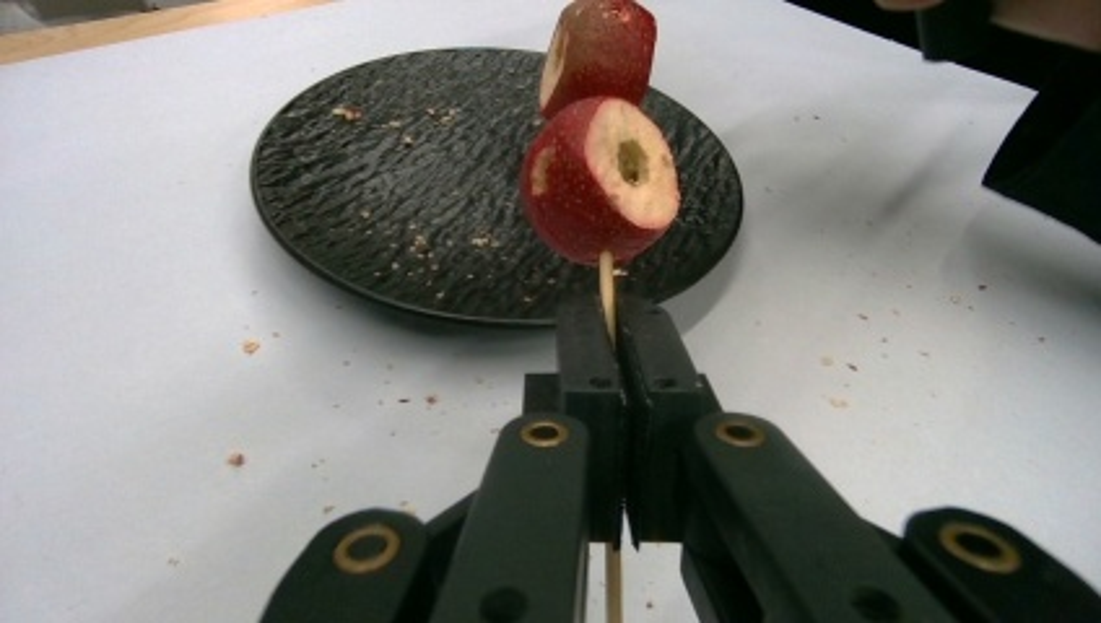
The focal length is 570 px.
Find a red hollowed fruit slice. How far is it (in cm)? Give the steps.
Location: (598, 185)
Edge pixels: (544, 127), (656, 239)
Size in pixels = sqrt((656 - 544)^2 + (239 - 127)^2) = 158 px
Real size ≈ 2.5 cm
Depth = focal length * real size / size in pixels = 570 * 2.5 / 158 = 9.0 cm
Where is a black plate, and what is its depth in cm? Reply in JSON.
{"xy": [388, 188], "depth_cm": 23.9}
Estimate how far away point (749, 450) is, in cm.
6.7
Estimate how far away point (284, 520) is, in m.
0.152
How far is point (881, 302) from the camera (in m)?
0.239
